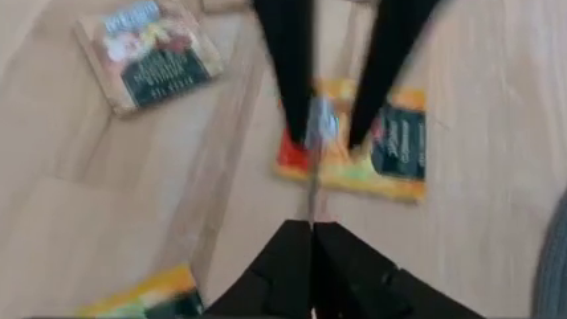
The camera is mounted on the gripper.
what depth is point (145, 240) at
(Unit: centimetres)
I'd say 19.5 centimetres.
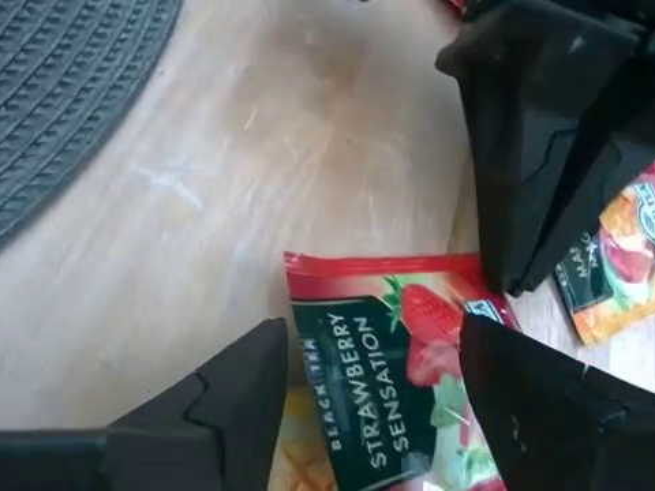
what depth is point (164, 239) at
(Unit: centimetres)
I'd say 10.8 centimetres.
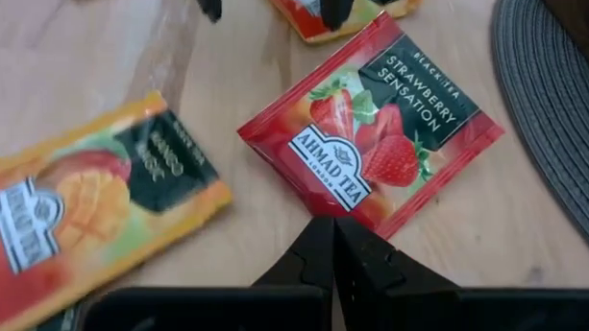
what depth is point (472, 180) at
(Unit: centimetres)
I'd say 11.0 centimetres.
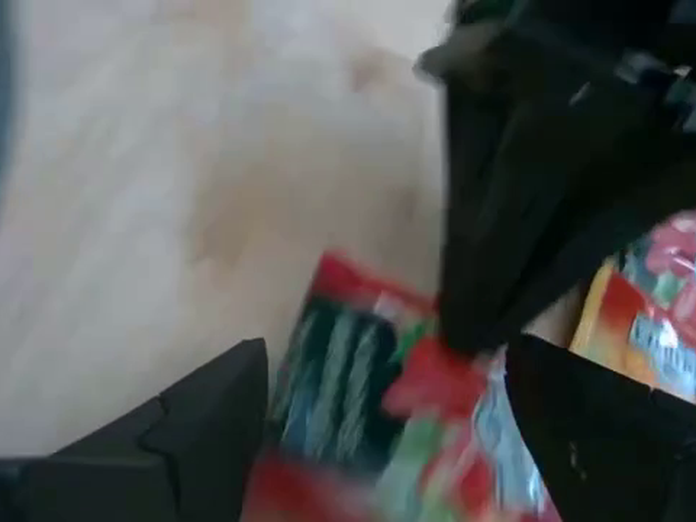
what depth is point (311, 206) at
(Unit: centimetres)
I'd say 10.9 centimetres.
